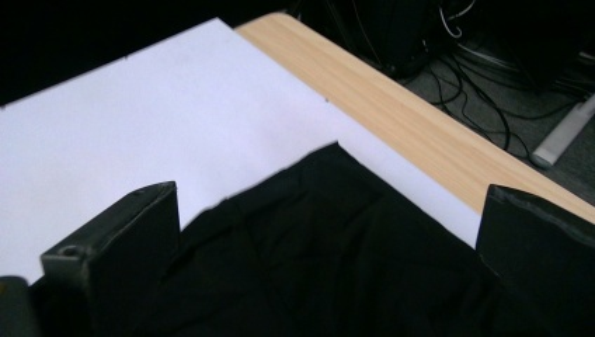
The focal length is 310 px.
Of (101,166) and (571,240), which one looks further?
(101,166)

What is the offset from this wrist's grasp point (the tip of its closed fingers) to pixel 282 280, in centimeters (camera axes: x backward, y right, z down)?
(-8.6, -1.8, 6.6)

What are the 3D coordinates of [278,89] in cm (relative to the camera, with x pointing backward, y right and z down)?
(-31.5, -1.9, -8.2)

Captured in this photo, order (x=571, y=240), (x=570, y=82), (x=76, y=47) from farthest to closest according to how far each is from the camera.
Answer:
1. (x=570, y=82)
2. (x=76, y=47)
3. (x=571, y=240)

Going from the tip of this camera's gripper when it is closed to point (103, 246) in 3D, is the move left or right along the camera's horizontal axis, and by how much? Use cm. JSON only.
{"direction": "left", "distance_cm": 4.5}

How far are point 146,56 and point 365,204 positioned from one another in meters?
0.296

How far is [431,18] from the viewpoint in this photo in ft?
3.865

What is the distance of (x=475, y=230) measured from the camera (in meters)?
0.225

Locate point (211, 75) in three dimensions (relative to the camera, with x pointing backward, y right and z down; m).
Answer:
(-0.328, -0.092, -0.100)

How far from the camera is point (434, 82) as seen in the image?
52.75 inches

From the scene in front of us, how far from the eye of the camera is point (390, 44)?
1.219m

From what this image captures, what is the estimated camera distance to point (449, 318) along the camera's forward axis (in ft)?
0.607

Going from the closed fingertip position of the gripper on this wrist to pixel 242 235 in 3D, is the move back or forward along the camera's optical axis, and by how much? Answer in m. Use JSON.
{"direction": "forward", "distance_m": 0.098}

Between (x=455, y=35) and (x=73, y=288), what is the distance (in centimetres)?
158.0

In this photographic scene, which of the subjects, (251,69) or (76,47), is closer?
(251,69)

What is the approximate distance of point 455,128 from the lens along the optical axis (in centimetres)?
31.1

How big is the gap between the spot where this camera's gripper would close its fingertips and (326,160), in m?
0.135

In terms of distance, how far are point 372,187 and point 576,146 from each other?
4.340 ft

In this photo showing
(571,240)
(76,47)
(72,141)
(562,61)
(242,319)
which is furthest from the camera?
(562,61)

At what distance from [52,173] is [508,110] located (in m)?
1.471

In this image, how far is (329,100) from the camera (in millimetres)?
304

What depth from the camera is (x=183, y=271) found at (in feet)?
0.648

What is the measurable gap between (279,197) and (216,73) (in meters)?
0.176

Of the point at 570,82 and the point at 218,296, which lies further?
the point at 570,82

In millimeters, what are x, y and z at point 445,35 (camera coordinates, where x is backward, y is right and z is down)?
(-1324, 648, -579)

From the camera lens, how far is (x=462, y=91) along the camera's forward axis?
4.266 ft

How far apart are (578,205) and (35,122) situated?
1.632 feet
